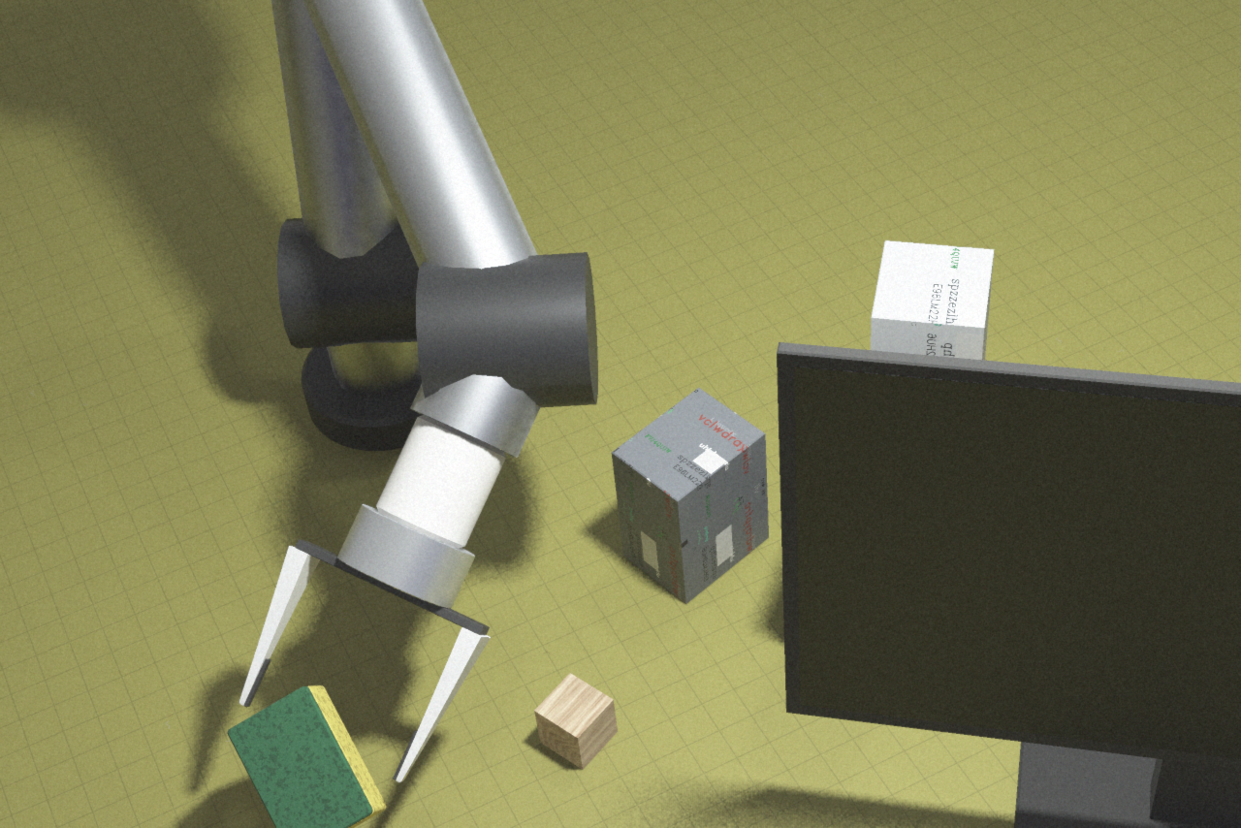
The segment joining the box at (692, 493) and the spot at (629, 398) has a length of 0.23 meters.
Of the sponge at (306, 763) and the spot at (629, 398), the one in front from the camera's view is the sponge at (306, 763).
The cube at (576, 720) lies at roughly 1.29 meters from the camera.
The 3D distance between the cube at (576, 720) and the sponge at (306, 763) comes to 0.18 meters.
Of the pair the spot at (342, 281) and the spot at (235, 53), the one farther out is the spot at (235, 53).
